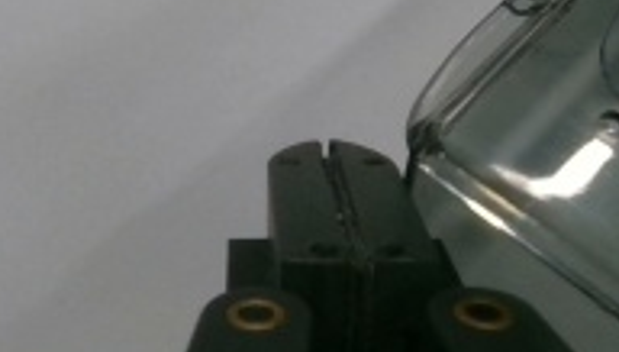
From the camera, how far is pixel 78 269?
124 mm

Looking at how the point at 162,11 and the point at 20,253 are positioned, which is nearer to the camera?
the point at 20,253

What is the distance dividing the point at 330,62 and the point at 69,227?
0.207ft

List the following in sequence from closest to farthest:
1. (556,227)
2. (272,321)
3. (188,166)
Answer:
(272,321) < (556,227) < (188,166)

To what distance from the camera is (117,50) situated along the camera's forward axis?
0.149 metres

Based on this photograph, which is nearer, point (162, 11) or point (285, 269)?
point (285, 269)

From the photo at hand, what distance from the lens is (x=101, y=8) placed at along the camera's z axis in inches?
6.11

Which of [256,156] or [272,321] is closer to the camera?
[272,321]

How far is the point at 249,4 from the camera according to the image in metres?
0.156

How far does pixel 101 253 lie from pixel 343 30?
70 millimetres

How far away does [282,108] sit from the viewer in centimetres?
14.2

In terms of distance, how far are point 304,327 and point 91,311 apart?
63mm

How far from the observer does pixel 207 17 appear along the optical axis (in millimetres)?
154

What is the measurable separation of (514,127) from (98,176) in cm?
7.8

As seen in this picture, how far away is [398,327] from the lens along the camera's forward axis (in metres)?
0.080

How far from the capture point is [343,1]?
157mm

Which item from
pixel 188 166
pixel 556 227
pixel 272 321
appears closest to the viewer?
pixel 272 321

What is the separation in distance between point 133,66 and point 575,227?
0.301 ft

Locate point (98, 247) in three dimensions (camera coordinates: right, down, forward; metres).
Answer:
(-0.039, 0.013, 0.126)

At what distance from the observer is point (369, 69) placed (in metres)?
0.148

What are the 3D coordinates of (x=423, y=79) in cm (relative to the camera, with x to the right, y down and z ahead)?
(2.2, -1.9, 14.1)

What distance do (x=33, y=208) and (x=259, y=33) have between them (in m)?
0.060

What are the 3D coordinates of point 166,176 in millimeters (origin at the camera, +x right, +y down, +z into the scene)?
(-28, 0, 134)
